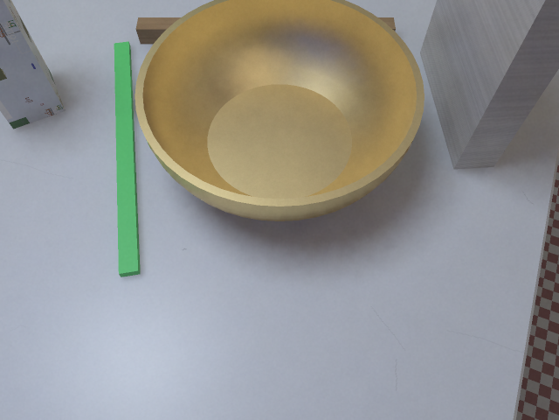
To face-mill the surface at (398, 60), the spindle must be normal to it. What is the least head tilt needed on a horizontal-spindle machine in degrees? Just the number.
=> 6
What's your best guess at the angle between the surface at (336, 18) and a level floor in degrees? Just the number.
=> 81
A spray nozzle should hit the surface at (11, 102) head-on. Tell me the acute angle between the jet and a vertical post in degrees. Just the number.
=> 90
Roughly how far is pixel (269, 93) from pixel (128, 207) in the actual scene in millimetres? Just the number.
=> 119
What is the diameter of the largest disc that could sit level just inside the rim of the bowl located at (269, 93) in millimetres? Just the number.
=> 147
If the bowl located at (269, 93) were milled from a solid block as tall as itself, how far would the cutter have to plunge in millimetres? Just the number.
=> 49
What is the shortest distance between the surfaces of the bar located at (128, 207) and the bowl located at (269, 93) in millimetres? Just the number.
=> 27
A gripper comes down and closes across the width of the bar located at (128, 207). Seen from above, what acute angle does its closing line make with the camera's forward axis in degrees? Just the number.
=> 80
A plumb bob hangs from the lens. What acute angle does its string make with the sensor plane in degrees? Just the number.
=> 61
